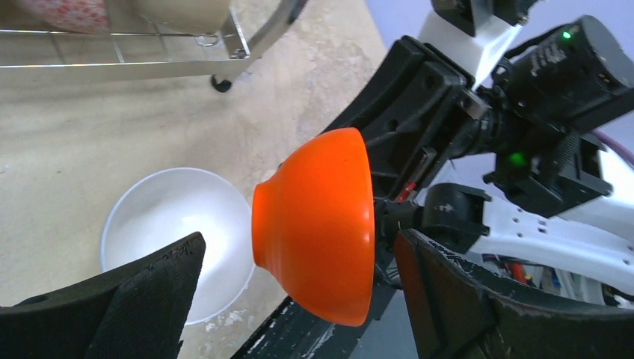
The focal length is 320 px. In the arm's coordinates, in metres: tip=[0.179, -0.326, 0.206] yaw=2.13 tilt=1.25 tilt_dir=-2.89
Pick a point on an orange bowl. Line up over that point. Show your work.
Orange bowl: pixel (318, 224)
Where the gripper would land: (305, 236)
Offset right in the image ≈ 0.000 m
Offset up in the image ≈ 0.004 m
Image right, in the arm's axes = (cos(yaw), sin(yaw)) = (cos(2.13), sin(2.13)) = (-0.531, 0.848)
Image up, in the arm's axes = (-sin(yaw), cos(yaw)) = (-0.848, -0.531)
Move = offset right × image right + offset up × image up = 0.000 × (-0.531, 0.848) + 0.004 × (-0.848, -0.531) = (-0.003, -0.002) m
Goal = tip + move = (0.179, -0.326) + (-0.003, -0.002) = (0.176, -0.328) m
Length of the move = √((-0.003)² + (-0.002)²) = 0.004 m
Lined up to begin with (within 0.02 m)? 0.004 < 0.02, so yes
